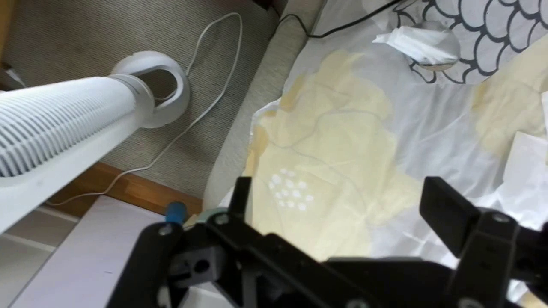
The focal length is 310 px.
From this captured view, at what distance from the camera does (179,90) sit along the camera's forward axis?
1.031 m

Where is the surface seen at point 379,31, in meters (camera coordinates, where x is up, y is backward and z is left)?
(0.178, -0.452, -0.148)

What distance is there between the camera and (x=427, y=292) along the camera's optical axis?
0.083 metres

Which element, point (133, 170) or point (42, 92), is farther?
point (133, 170)

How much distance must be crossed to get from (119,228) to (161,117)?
43.4 centimetres

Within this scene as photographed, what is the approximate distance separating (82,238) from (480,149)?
1118 millimetres

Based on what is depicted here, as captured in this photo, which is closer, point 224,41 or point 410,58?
point 410,58

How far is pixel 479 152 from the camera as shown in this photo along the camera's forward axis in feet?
1.698

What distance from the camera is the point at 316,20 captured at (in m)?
0.637

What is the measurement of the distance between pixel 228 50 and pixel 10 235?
884 millimetres

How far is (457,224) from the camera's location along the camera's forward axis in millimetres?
129

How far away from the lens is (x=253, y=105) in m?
0.781

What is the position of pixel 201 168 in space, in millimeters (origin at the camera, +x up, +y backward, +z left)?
(-53, -1214, 292)

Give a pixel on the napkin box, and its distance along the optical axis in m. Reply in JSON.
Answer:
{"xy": [475, 26], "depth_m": 0.348}

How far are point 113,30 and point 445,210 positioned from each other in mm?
1129

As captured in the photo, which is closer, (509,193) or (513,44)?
(513,44)

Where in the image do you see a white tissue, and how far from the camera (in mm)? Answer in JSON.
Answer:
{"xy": [421, 46], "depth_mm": 380}

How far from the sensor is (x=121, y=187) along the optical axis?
47.06 inches

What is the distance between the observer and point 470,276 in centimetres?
7.9
